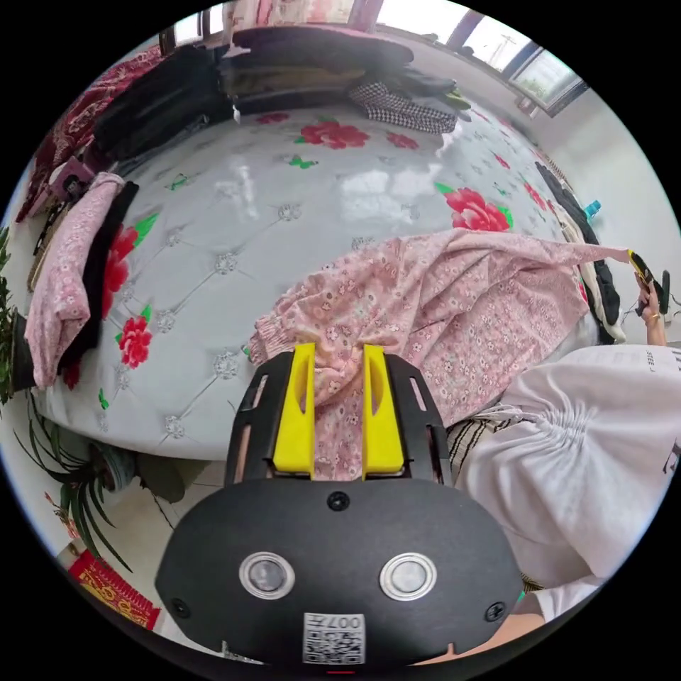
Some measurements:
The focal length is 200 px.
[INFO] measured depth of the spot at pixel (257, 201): 23.7 centimeters.
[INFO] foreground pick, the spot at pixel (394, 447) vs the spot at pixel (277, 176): The spot at pixel (394, 447).
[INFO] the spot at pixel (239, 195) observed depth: 23.3 centimeters.
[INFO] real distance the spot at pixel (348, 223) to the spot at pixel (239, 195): 18.2 centimeters.
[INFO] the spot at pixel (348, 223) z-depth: 25.4 centimeters.
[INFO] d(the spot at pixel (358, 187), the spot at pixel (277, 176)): 13.6 centimeters.
